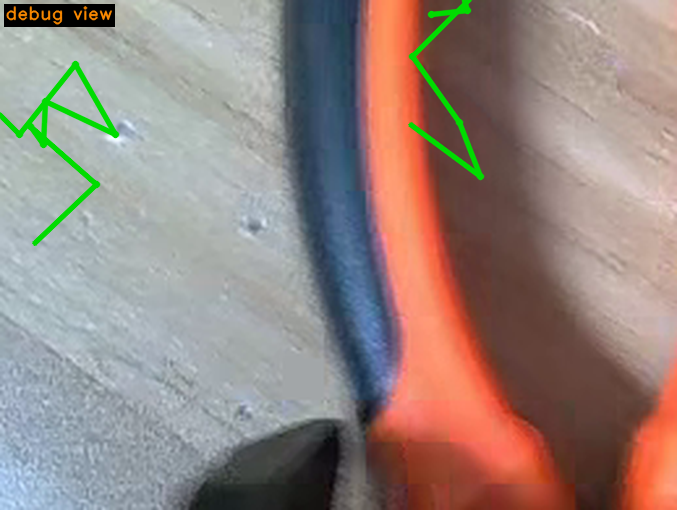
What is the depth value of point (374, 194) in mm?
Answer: Estimated at 95 millimetres.
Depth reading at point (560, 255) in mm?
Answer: Roughly 110 millimetres from the viewpoint.
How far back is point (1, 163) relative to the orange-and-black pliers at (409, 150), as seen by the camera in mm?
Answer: Looks like 24 millimetres.
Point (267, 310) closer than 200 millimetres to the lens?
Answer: Yes
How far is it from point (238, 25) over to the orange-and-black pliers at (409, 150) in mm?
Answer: About 33 millimetres, straight-line.
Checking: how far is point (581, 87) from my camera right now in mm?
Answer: 112 millimetres or so.
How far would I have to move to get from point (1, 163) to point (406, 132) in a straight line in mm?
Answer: Around 49 millimetres, point to point.
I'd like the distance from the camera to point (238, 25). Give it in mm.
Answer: I'd say 118 millimetres.
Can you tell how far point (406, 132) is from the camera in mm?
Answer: Estimated at 95 millimetres.
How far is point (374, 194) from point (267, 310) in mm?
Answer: ~25 millimetres
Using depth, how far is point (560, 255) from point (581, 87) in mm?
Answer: Around 18 millimetres, point to point.
